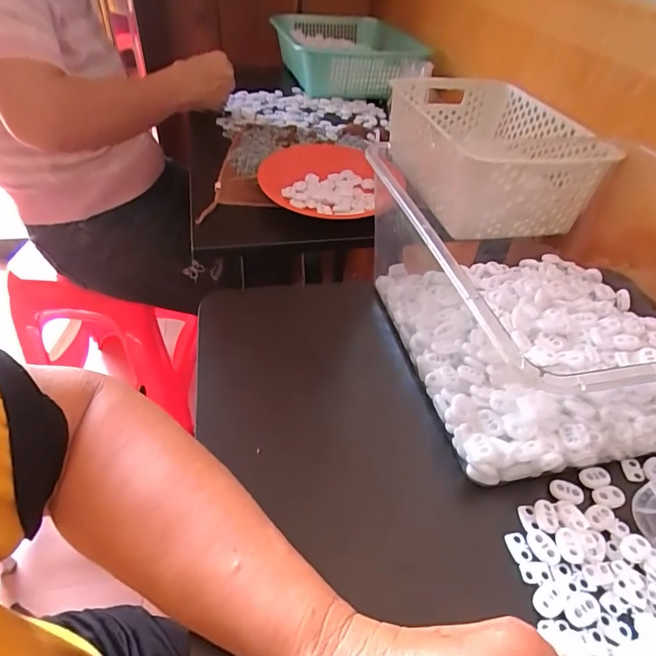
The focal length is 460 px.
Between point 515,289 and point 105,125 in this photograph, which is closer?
point 515,289

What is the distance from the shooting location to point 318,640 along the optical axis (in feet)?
0.635

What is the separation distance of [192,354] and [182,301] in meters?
0.579

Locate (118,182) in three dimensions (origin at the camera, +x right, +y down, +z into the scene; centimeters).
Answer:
(-37.9, -26.4, 82.5)

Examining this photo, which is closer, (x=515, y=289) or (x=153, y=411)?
(x=153, y=411)

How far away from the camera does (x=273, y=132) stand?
0.733 meters

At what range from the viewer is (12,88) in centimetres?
59.1

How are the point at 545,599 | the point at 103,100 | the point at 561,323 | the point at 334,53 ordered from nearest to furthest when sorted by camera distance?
the point at 545,599 < the point at 561,323 < the point at 103,100 < the point at 334,53

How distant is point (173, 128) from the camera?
0.787 metres

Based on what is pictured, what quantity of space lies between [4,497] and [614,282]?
0.559 m

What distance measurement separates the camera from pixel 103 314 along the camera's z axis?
93.8cm

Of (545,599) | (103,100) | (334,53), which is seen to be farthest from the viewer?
(334,53)

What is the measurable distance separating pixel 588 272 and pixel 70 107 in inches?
26.06

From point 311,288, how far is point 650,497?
329 mm

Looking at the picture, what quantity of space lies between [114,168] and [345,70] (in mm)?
483

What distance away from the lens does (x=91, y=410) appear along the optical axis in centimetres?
28.0

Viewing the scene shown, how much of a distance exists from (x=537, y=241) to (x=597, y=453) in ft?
1.163

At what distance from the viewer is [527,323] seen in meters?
0.397

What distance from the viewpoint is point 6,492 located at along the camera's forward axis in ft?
0.789

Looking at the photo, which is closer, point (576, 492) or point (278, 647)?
point (278, 647)

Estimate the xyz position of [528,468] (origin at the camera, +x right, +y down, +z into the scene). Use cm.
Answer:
(14.1, 9.9, 32.2)

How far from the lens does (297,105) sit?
0.848 metres

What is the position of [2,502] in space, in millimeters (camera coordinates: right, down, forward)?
(-169, 91, 237)
